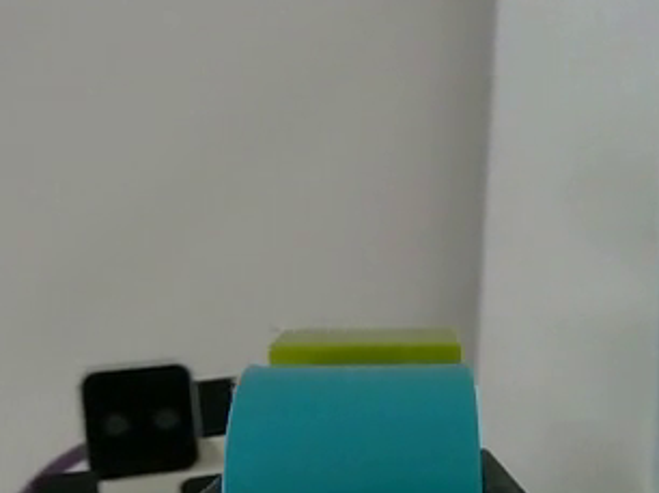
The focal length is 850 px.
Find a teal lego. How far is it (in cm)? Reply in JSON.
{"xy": [349, 459], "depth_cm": 10.6}
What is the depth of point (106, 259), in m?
0.707
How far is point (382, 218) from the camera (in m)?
0.754
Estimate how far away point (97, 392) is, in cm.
31.6
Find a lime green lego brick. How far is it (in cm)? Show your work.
Location: (298, 345)
Edge pixels: (270, 348), (459, 345)
Size in pixels = sqrt((459 - 270)^2 + (348 - 345)^2) = 189 px
Physical size ≈ 3.1 cm
Depth = focal length * physical size / size in pixels = 850 * 3.1 / 189 = 13.9 cm
